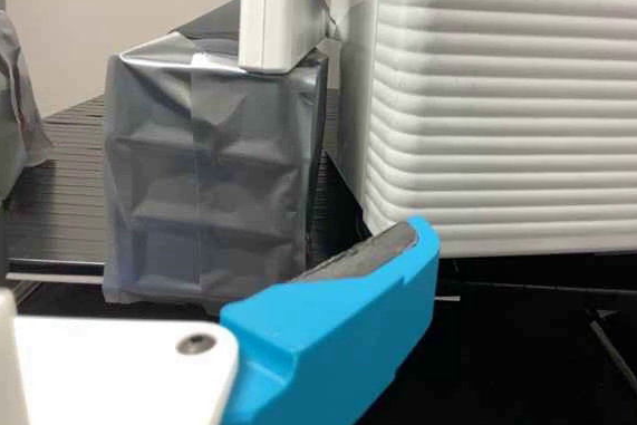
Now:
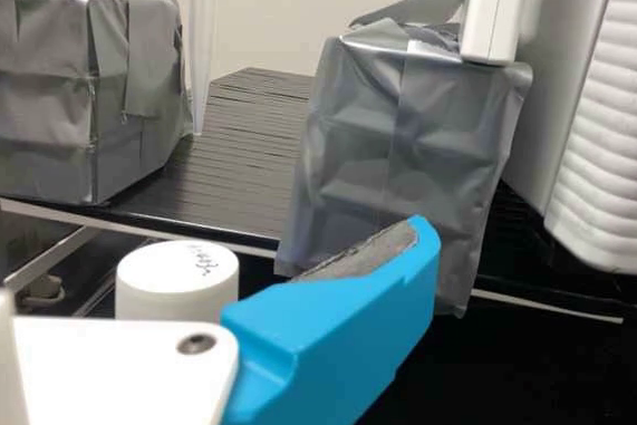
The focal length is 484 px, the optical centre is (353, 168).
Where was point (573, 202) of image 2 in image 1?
[375, 196]
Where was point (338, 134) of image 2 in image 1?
[139, 154]
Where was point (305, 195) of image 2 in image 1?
[119, 219]
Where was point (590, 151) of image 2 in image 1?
[379, 147]
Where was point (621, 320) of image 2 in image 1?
[459, 298]
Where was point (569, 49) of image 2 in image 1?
[364, 50]
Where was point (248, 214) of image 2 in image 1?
[90, 241]
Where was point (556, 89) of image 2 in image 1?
[361, 89]
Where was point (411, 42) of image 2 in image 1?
[195, 56]
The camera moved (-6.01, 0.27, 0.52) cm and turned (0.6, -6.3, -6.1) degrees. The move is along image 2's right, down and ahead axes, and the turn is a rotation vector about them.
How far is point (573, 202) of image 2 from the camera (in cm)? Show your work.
In image 1: (375, 196)
Lens distortion: small
Without the rotation = (375, 196) rotated by (-0.6, 6.3, 6.1) degrees = (425, 206)
Parallax in x = 425 - 573 = -148 px
Pixels from centre = 425 - 353 = 72 px
Depth = (focal length * move right - pixels from centre * move ahead) / parallax = (484 * (-6.01) - 72 * 0.52) / (-148) = (-2908.84 - 37.44) / (-148) = -2946.28 / (-148) = 19.9 cm
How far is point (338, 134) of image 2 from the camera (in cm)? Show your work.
In image 1: (139, 154)
Lens distortion: small
Without the rotation = (139, 154) rotated by (-0.6, 6.3, 6.1) degrees = (202, 141)
Parallax in x = 202 - 338 = -136 px
Pixels from centre = 202 - 353 = -151 px
Depth = (focal length * move right - pixels from centre * move ahead) / parallax = (484 * (-6.01) - (-151) * 0.52) / (-136) = (-2908.84 - (-78.52)) / (-136) = -2830.32 / (-136) = 20.8 cm
